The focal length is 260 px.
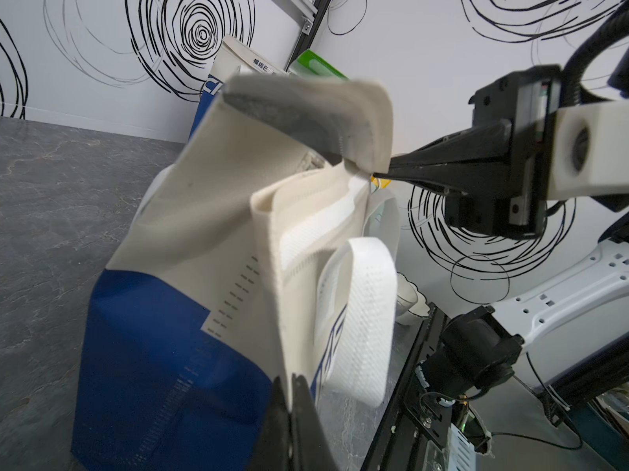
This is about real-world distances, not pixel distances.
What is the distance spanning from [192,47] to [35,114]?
0.349m

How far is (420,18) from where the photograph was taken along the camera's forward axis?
2.248 ft

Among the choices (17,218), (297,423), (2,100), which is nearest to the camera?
(297,423)

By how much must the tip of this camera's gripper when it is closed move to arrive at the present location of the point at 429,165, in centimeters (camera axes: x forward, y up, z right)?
(9.8, 9.7, 8.8)

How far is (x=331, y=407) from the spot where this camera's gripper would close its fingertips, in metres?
0.287

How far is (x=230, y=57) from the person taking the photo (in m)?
0.519

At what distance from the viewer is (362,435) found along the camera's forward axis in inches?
13.02

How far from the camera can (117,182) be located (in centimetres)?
42.1

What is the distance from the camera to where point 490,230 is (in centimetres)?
21.5

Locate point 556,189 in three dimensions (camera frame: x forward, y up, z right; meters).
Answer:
(0.177, 0.026, 0.146)

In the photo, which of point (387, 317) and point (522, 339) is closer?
point (387, 317)

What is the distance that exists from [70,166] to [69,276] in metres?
0.228

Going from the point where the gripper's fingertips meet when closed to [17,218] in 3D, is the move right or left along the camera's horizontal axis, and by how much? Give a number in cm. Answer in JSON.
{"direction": "left", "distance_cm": 34.5}

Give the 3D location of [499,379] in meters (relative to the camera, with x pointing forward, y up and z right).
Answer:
(0.376, -0.180, 0.243)

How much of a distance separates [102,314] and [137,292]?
0.017 m

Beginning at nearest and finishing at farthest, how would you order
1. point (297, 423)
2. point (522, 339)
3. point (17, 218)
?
point (297, 423)
point (17, 218)
point (522, 339)

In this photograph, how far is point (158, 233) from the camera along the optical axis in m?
0.096

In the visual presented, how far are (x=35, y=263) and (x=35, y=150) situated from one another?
23.5cm

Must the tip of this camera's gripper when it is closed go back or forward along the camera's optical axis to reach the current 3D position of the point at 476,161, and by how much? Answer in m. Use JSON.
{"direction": "forward", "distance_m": 0.094}

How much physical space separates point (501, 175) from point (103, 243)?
42.1 cm

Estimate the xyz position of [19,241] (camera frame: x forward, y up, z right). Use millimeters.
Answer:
(262, -7, -330)

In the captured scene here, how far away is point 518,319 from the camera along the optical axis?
0.393 m

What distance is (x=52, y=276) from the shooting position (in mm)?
255

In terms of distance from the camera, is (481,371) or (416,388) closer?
(481,371)

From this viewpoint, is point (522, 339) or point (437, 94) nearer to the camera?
point (522, 339)

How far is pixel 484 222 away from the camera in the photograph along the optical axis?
219 millimetres

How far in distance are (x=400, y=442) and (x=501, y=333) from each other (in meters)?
0.197
